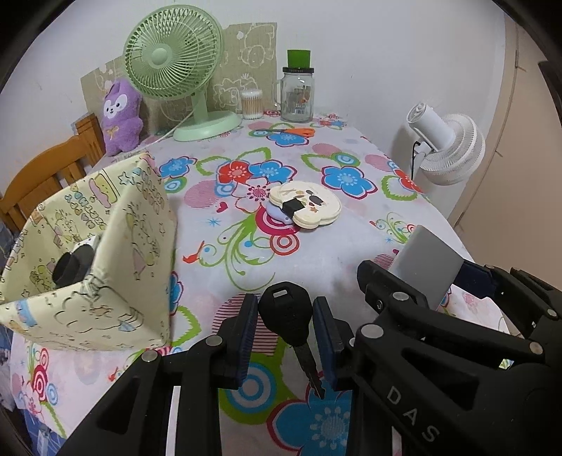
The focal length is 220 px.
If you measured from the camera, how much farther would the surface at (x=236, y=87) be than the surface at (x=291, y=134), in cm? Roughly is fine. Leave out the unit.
7
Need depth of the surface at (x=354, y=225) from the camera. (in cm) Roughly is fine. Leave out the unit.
23
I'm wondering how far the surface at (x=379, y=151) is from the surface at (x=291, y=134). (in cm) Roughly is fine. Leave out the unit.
18
